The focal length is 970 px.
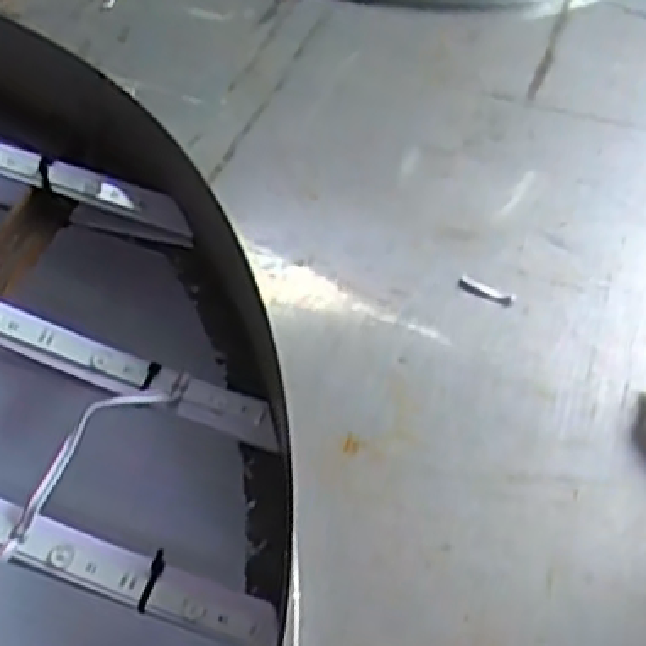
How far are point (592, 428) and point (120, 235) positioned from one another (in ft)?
1.186

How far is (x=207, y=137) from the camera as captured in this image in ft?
2.842

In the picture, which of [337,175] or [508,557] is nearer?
[508,557]

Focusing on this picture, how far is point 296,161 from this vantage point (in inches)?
34.17

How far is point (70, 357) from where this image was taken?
23.68 inches

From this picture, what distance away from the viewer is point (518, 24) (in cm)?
99.8

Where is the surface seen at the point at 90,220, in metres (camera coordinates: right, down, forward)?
(-0.166, -0.073, 0.688)

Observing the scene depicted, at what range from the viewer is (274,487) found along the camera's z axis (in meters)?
0.553

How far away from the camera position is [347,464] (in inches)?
26.58

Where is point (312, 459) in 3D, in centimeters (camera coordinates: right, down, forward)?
(-0.8, 9.5, 67.7)

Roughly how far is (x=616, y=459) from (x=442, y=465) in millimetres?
121

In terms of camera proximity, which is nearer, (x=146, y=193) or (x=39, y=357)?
(x=39, y=357)

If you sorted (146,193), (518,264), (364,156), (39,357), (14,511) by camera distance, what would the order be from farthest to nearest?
(364,156), (518,264), (146,193), (39,357), (14,511)

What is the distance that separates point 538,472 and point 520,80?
46.9 cm

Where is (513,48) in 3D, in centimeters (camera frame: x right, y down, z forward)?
(19.5, -28.2, 98.5)

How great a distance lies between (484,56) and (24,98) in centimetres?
45.0

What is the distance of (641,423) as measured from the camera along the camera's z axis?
69.8cm

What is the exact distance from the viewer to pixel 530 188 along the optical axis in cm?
84.1

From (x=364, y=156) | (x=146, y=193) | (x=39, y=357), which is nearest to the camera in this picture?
(x=39, y=357)

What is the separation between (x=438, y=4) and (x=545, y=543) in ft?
1.955

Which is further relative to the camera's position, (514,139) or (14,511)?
(514,139)

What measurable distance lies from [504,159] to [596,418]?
27.7cm

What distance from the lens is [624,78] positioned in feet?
3.092
